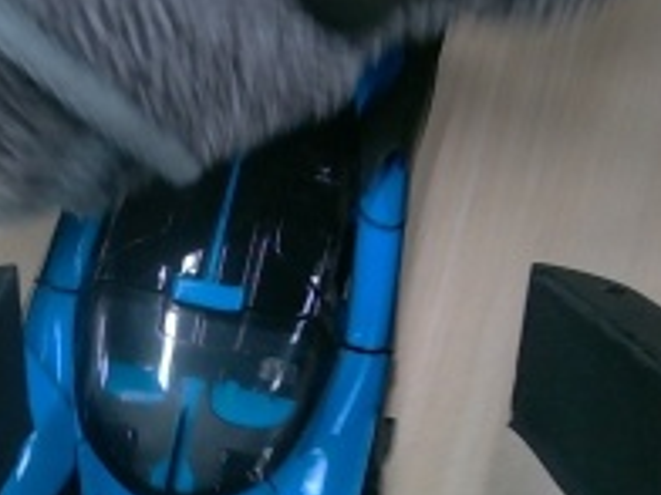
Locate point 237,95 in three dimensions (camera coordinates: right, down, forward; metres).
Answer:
(-0.013, -0.021, 0.103)

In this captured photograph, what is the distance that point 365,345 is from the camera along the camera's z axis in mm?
132

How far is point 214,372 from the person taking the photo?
123mm

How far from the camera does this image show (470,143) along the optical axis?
0.179m

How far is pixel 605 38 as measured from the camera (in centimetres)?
19.8

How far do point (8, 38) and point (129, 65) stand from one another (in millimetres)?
15

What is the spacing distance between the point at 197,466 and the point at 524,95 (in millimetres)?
120

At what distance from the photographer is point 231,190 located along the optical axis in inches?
5.26

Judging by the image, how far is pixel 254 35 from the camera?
4.11 inches

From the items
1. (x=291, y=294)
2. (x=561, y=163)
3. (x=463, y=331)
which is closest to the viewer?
(x=291, y=294)

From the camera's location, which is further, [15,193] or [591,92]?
[591,92]

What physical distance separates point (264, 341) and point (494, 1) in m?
0.064

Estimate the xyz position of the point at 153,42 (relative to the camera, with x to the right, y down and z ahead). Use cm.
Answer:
(-2.3, -2.7, 9.4)

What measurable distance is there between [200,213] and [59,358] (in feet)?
0.118

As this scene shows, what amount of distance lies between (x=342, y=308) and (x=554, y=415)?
44mm

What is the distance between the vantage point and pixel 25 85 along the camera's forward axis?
90mm

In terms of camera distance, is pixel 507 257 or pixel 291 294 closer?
pixel 291 294

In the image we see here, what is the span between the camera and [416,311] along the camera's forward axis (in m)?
0.159

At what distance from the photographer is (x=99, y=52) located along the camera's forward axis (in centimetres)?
9.0

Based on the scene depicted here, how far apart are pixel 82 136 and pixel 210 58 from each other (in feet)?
0.067

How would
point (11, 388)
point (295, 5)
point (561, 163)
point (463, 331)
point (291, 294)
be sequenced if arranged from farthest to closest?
point (561, 163), point (463, 331), point (291, 294), point (295, 5), point (11, 388)

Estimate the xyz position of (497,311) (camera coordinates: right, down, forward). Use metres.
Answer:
(0.034, 0.014, 0.161)

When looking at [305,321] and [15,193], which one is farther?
[305,321]
